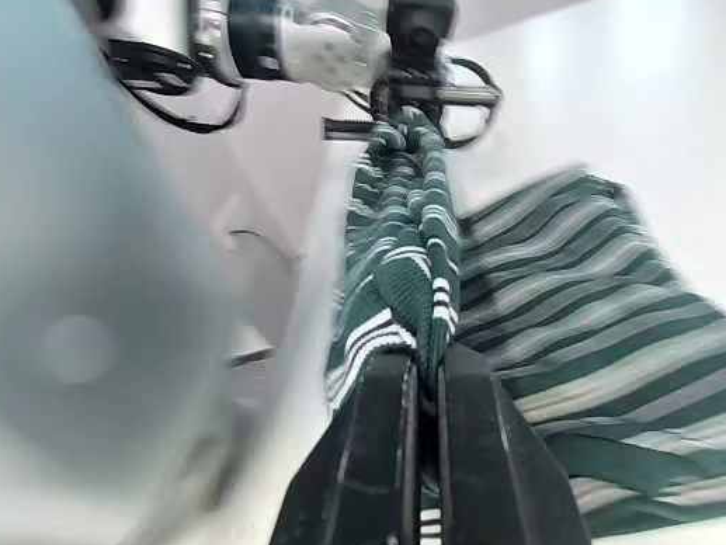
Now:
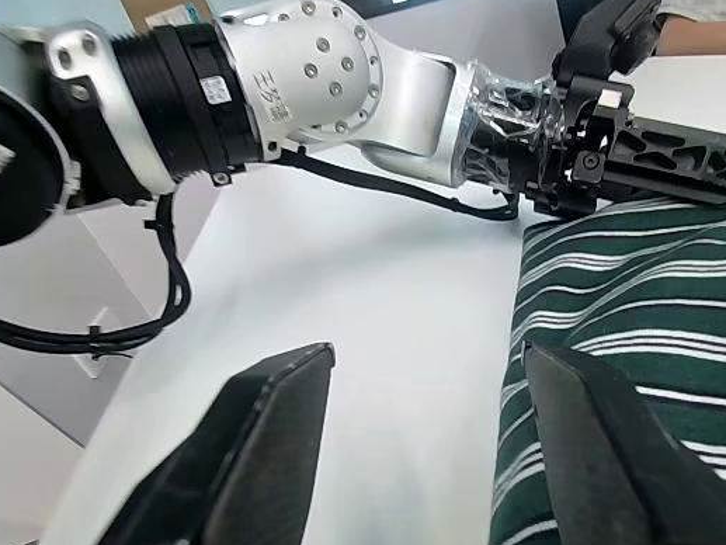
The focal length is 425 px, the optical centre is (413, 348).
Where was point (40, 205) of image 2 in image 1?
moved
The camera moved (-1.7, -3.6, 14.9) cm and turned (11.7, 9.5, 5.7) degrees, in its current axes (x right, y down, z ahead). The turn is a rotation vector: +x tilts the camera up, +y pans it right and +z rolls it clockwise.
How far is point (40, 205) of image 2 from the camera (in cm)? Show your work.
Match in image 1: it moved, so can't triangulate
Estimated depth ≈ 16.4 cm
